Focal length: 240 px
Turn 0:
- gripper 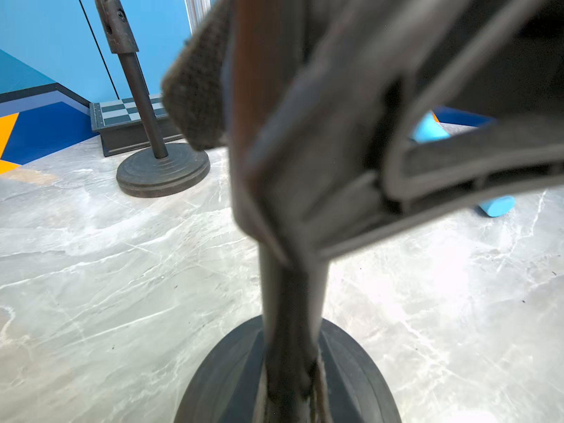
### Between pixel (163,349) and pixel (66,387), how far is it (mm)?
Roughly 52 mm

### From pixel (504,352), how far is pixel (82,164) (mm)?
Roughly 501 mm

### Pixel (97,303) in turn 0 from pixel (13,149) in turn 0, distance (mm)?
Roughly 360 mm

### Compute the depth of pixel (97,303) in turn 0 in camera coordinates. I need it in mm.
Roughly 185 mm

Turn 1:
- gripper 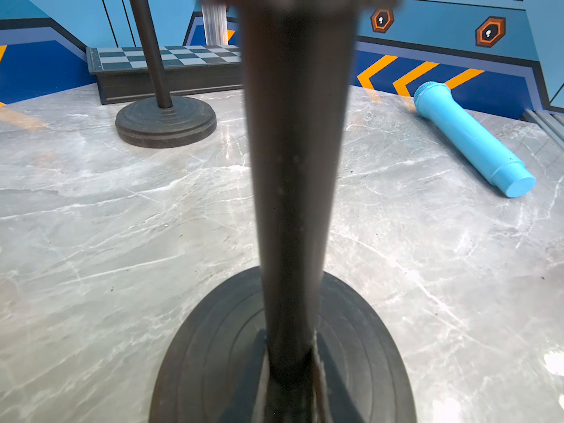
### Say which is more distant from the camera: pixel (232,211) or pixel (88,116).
Pixel (88,116)

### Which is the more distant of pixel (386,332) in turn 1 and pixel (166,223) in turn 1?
Pixel (166,223) in turn 1

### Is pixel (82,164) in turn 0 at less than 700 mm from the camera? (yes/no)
Yes

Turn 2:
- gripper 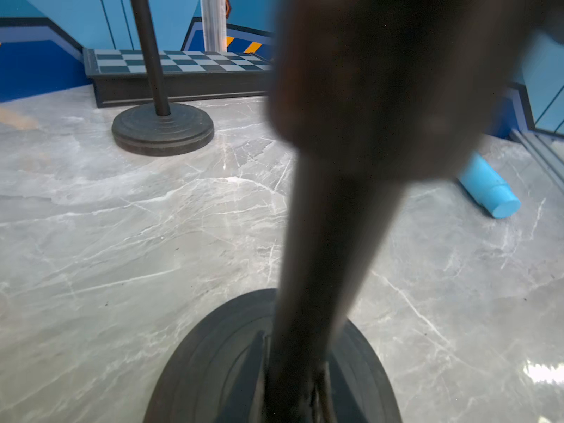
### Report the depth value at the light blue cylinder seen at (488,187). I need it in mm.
Roughly 244 mm

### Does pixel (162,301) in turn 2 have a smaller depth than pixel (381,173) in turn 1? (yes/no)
Yes

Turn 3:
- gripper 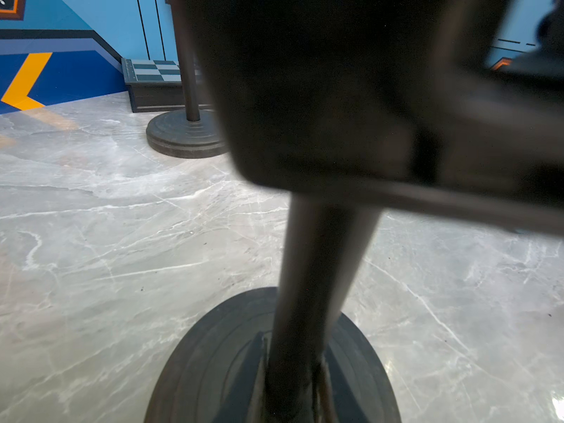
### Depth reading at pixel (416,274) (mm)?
Roughly 188 mm

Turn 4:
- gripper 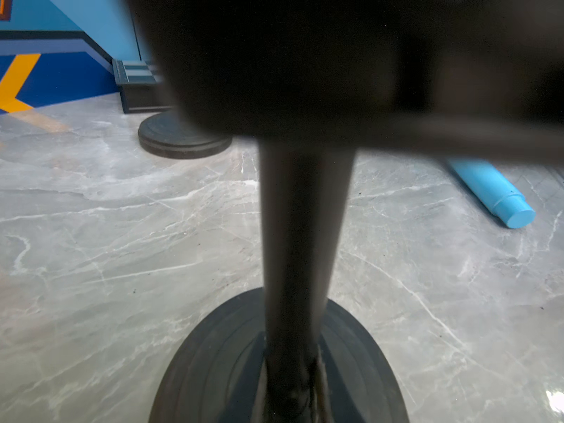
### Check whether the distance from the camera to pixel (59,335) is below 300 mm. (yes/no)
Yes

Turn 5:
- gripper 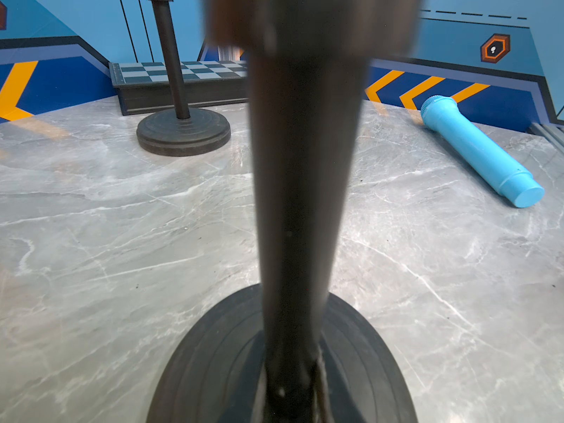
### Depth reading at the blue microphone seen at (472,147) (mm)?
Roughly 286 mm

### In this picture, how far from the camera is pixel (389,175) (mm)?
Roughly 275 mm

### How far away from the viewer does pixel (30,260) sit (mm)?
Roughly 165 mm

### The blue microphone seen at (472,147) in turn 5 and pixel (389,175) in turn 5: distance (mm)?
Roughly 118 mm

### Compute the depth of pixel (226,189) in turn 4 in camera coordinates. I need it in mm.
Roughly 245 mm

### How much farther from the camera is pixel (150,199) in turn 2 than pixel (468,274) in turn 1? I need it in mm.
47 mm

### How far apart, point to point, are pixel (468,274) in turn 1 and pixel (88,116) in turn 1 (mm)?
Roughly 437 mm

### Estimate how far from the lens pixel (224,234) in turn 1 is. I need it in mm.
Roughly 181 mm

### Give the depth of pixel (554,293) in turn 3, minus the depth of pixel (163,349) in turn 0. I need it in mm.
28 mm

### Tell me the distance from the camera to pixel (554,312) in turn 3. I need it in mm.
Roughly 174 mm

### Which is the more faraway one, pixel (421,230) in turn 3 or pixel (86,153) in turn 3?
Pixel (86,153) in turn 3

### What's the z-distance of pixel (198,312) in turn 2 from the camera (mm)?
Roughly 147 mm

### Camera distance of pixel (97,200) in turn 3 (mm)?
Roughly 213 mm

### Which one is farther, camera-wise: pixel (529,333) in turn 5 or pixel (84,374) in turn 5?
Pixel (529,333) in turn 5

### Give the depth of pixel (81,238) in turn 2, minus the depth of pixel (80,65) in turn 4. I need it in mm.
-218 mm

